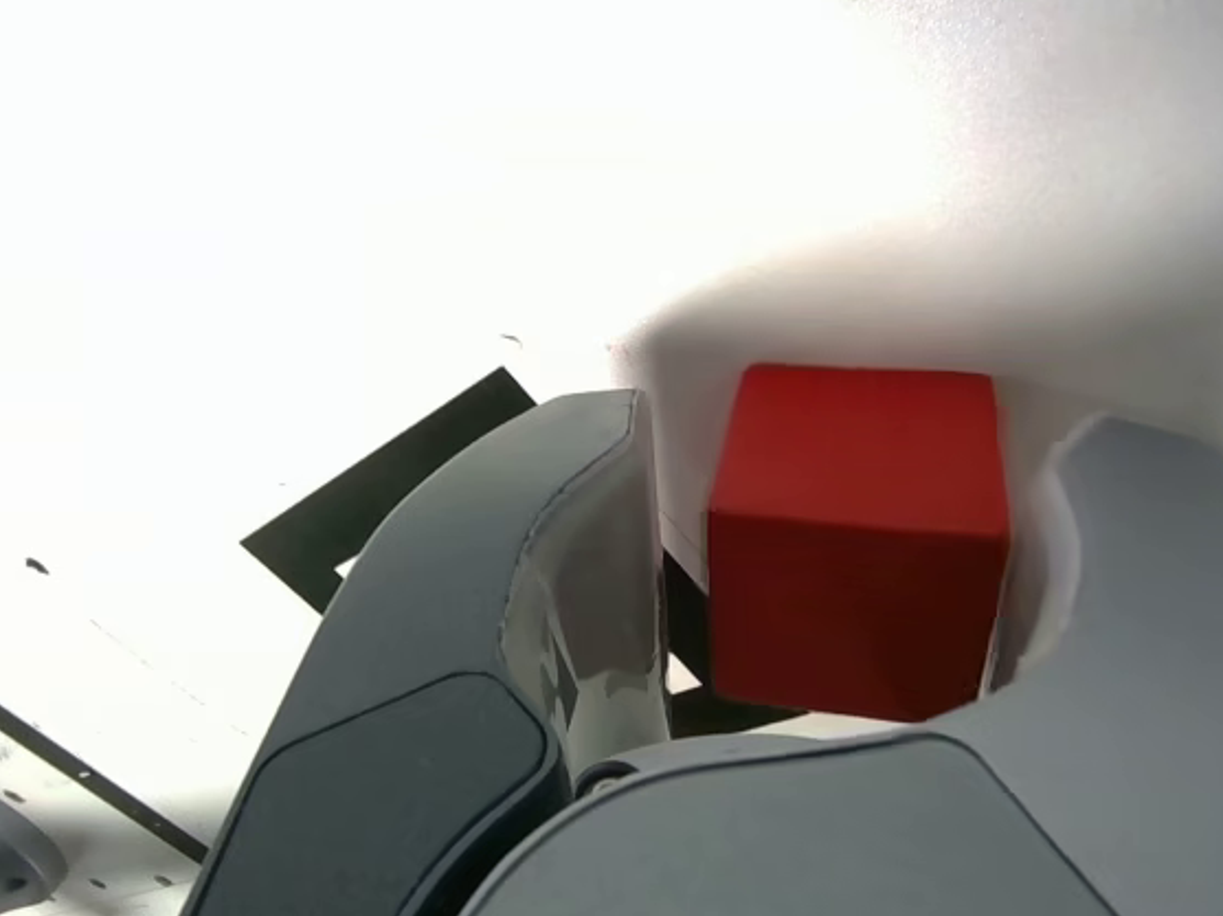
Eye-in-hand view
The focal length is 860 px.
<question>Checking: how far is the red cube from my camera right now (cm)?</question>
<answer>11.5</answer>
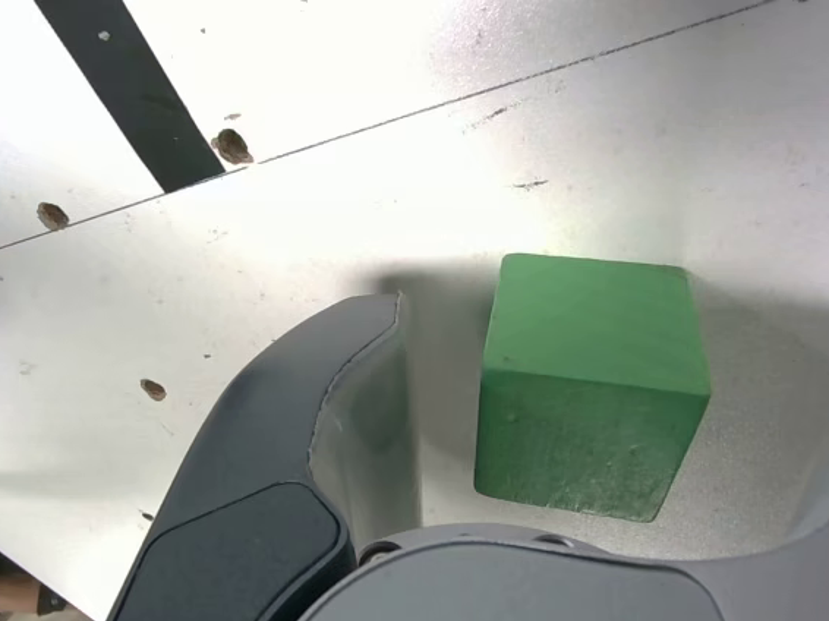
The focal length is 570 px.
<question>Checking: how far is the green cube from my camera right now (cm)?</question>
<answer>10.1</answer>
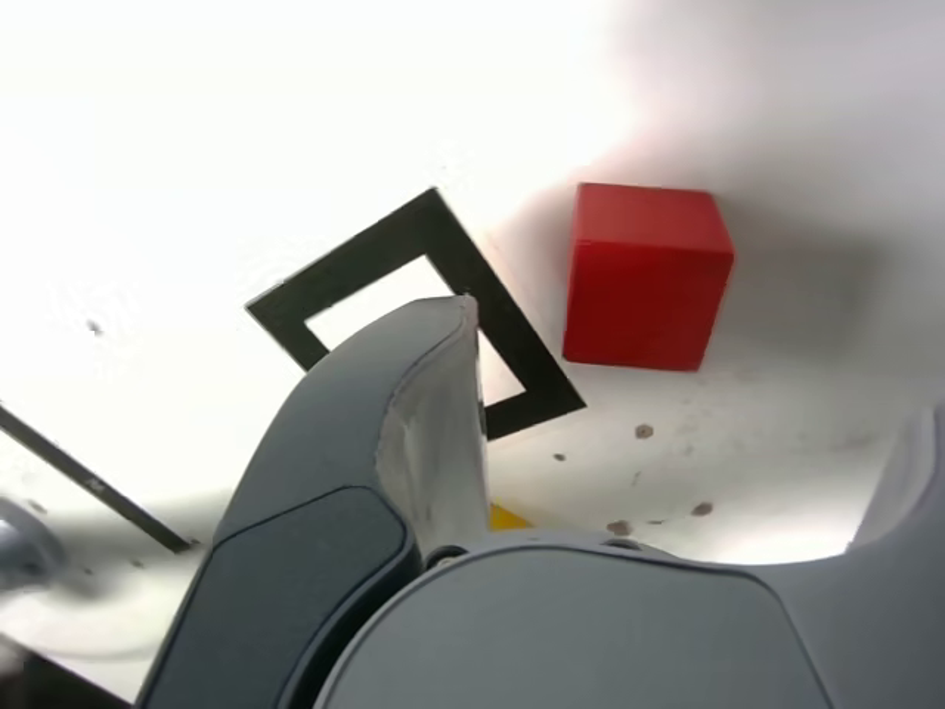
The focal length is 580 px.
<question>Checking: how far is the black strip at (37, 439) from my camera right now (cm)?</question>
<answer>31.1</answer>
